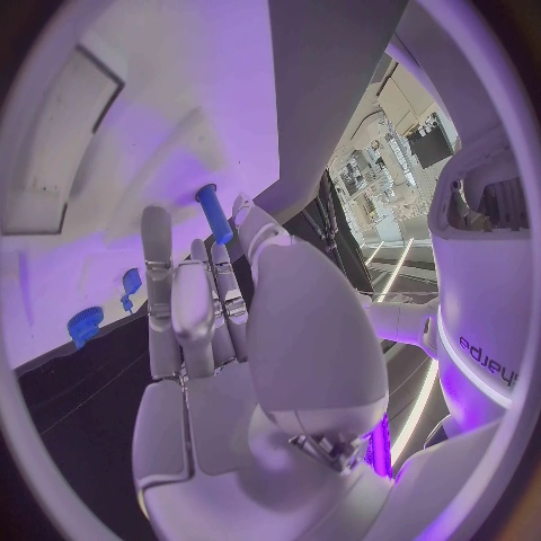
(1) Could you estimate how far the surface at x=298, y=224 is from the camera, in inches?
Solution: Estimated at 25.9 inches.
(2) Tell me by how much the surface at x=295, y=223 is farther from the camera than the small blue peg near x=212, y=213. Give it in inches.
Solution: Around 21.1 inches, I think.
(3) Is it the surface at x=370, y=184 or the surface at x=150, y=185 that's closer to the camera?
Solution: The surface at x=150, y=185, I think.
